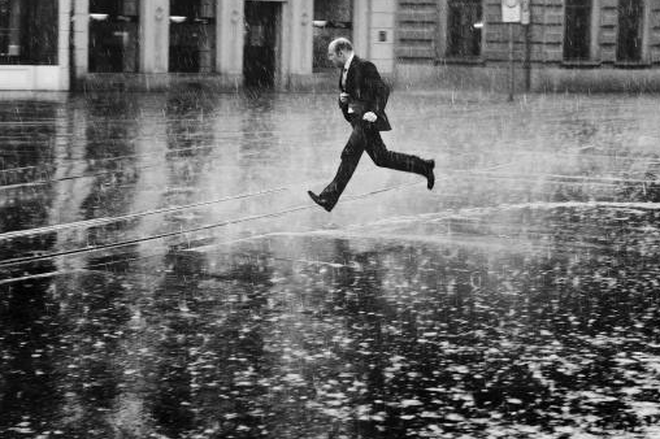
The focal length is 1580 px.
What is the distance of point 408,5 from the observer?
53.2 meters

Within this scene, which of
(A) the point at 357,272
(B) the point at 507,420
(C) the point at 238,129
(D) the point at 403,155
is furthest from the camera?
(C) the point at 238,129

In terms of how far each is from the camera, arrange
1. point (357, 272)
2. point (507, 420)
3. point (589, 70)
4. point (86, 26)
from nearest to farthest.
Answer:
point (507, 420)
point (357, 272)
point (86, 26)
point (589, 70)

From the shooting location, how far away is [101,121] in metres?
27.7

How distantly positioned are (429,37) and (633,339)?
44.9 m

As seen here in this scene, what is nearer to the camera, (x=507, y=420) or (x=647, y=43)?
(x=507, y=420)

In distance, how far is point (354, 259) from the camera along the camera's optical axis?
36.6 ft

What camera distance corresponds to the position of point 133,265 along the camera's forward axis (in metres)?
10.7

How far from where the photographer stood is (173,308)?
9.02m

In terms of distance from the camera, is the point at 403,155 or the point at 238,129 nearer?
the point at 403,155

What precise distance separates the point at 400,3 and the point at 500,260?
141 feet

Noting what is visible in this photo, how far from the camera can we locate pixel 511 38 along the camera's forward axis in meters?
45.6

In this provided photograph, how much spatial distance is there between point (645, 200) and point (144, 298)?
7371mm

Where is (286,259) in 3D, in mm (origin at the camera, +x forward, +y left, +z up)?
(11093, 306, -278)

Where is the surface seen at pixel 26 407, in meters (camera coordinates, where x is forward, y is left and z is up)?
(6.57, 1.26, -0.78)

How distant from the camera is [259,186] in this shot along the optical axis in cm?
1612

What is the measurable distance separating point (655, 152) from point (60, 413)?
1693cm

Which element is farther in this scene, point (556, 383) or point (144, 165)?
point (144, 165)

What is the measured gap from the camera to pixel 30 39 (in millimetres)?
39994

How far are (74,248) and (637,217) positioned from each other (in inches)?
204

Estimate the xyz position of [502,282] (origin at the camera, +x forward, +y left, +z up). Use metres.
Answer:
(10.09, -1.10, -0.40)

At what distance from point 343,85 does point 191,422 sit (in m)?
8.14

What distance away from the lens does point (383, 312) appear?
8995 mm
